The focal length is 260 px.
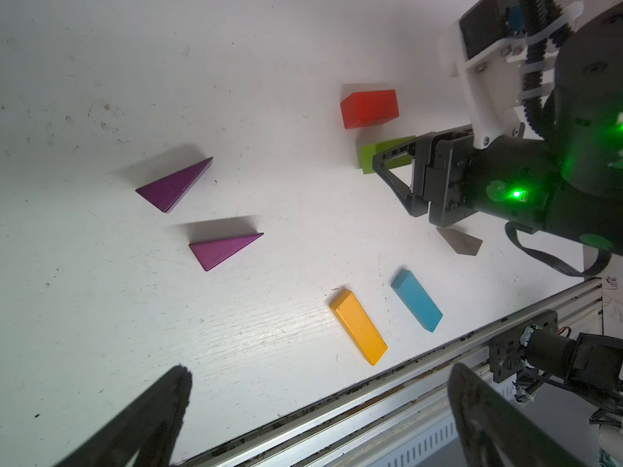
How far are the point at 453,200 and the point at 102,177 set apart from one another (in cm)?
28.2

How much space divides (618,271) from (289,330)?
768 mm

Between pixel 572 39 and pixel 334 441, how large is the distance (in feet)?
1.276

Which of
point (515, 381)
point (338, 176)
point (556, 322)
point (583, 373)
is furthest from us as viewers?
point (556, 322)

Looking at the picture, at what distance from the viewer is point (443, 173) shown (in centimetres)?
19.2

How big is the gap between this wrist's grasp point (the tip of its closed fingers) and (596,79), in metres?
0.159

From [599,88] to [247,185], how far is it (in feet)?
0.803

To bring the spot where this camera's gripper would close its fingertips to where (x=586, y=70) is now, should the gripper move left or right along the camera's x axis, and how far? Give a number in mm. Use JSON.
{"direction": "right", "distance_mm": 116}

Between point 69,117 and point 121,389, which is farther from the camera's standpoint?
point 121,389

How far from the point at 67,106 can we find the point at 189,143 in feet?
0.285

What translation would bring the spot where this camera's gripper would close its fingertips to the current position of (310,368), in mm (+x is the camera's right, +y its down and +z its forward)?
(-4, 95, 206)

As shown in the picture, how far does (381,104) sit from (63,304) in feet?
1.121

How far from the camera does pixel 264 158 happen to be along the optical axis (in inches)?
10.69

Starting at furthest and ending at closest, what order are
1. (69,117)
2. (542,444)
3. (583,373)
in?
(583,373) → (69,117) → (542,444)

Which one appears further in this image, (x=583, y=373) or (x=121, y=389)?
(x=583, y=373)

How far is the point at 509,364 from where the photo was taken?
0.438 m

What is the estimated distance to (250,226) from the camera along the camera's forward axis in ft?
0.882

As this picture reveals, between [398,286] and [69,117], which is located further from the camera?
[398,286]

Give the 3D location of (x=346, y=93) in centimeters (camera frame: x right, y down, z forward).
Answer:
(4.2, -15.4, 30.6)

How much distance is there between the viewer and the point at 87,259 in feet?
0.716

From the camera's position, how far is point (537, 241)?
7.14 inches

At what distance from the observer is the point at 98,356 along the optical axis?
224 mm

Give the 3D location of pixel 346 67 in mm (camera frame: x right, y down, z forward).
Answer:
(41, -183, 304)

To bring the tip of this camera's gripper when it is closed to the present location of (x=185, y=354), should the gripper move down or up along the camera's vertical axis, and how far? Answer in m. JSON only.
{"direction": "down", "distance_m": 0.057}

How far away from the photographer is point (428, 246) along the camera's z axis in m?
0.370

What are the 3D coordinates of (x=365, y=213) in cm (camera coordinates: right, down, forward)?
(6.7, -2.4, 32.3)

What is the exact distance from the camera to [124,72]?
222mm
